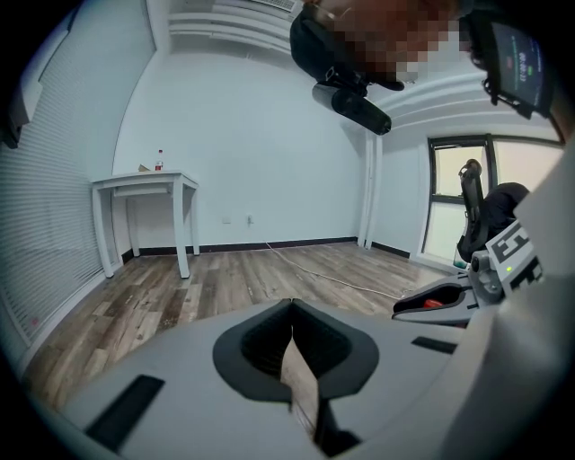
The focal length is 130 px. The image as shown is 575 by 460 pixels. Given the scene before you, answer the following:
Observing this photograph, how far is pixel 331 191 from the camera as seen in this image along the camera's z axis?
200.3 centimetres

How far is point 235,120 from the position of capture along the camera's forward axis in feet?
4.009

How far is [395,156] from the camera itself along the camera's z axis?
1604mm

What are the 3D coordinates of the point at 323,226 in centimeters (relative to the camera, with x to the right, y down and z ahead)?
(52.5, -7.0, 205.6)

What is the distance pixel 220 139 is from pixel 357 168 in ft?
7.139

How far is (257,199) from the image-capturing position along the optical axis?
154.7 centimetres

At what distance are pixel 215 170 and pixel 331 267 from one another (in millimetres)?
1564

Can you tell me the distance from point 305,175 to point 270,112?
3.077ft

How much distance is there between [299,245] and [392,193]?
1637mm

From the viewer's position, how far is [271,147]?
1.480 m

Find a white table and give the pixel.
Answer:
(145, 184)

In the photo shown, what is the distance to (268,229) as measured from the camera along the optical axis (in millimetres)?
1681

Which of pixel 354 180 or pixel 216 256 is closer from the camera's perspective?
pixel 216 256

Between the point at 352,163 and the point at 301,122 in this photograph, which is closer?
the point at 301,122

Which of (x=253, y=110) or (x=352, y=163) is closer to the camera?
(x=253, y=110)

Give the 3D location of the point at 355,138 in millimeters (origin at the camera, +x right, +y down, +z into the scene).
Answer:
(1180, -1676, 2032)

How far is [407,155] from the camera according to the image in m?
1.443

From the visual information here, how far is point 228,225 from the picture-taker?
57.70 inches
